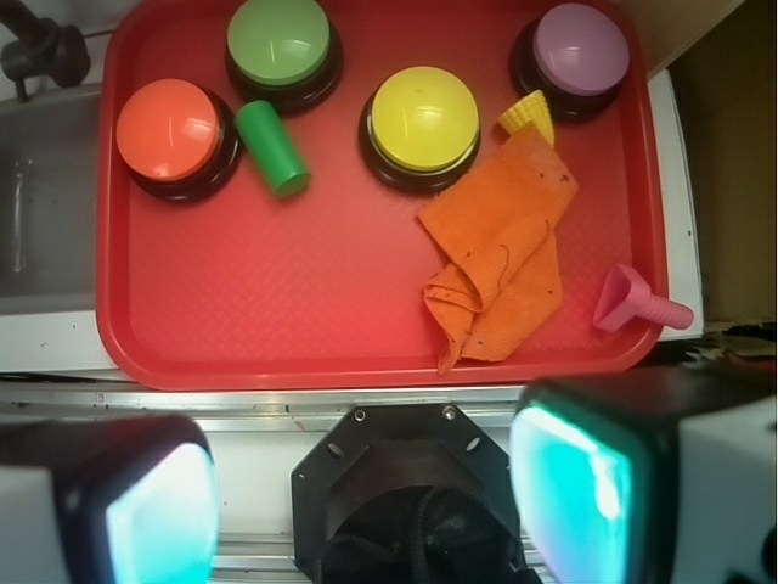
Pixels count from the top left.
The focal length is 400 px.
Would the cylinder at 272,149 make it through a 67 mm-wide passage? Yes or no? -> yes
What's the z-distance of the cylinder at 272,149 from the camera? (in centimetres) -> 26.1 cm
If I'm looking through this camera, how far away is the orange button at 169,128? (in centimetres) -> 25.8 cm
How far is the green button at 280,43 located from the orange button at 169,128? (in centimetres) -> 9.3 cm
